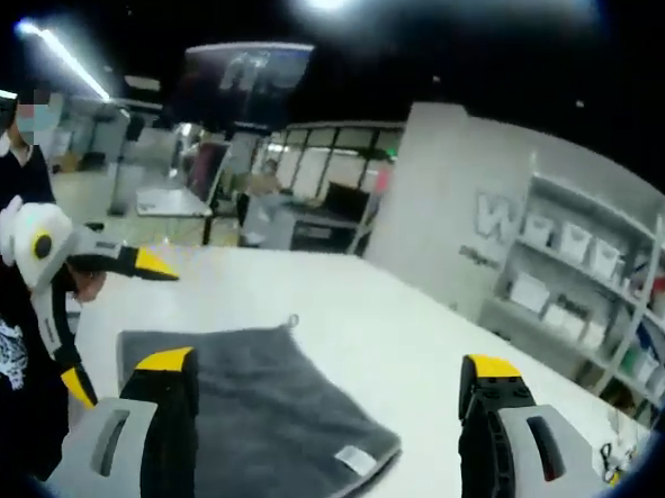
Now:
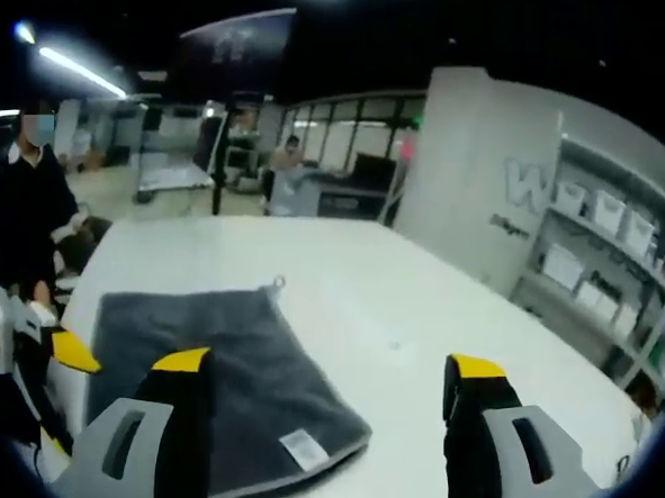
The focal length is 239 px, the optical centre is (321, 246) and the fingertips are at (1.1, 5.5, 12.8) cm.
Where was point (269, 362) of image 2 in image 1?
[304, 392]
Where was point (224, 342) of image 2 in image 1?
[260, 377]
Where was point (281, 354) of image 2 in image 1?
[311, 384]
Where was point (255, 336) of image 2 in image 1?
[286, 370]
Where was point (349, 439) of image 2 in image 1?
[388, 446]
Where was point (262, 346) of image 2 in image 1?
[294, 379]
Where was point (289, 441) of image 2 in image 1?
[343, 455]
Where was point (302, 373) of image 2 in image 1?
[334, 399]
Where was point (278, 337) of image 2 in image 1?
[304, 370]
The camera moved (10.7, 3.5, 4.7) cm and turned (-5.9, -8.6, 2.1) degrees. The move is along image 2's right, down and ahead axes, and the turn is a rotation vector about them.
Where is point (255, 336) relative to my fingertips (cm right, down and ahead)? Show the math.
In image 1: (286, 370)
Lens distortion: large, but it mostly cancels out here
With the camera's turn undone = (286, 370) rotated by (5.9, 8.6, -2.1) degrees = (327, 340)
Disparity in x = 327 - 255 = 72 px
Pixels from centre = 327 - 321 = 6 px
Depth = (focal length · move right - pixels from centre · move ahead) / disparity = (239 · 10.7 - 6 · 4.7) / 72 = (2557.3 - 28.2) / 72 = 2529.1 / 72 = 35.1 cm
Right of the camera ≈ -10.4 cm
Down from the camera ≈ 14.3 cm
From the fingertips = (right, down, depth) - fingertips = (-10.4, 14.3, 35.1) - (1.1, 5.5, 12.8) = (-11.5, 8.8, 22.3) cm
Would the fingertips close on that exact spot? no
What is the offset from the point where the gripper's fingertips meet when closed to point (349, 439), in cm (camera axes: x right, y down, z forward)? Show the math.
In image 1: (388, 446)
Lens distortion: too large to triangulate
Depth ≈ 19.9 cm
Right of the camera ≈ 3.0 cm
Down from the camera ≈ 21.3 cm
From the fingertips = (right, down, depth) - fingertips = (3.0, 21.3, 19.9) - (1.1, 5.5, 12.8) = (1.9, 15.8, 7.1) cm
Would the fingertips close on that exact spot? no
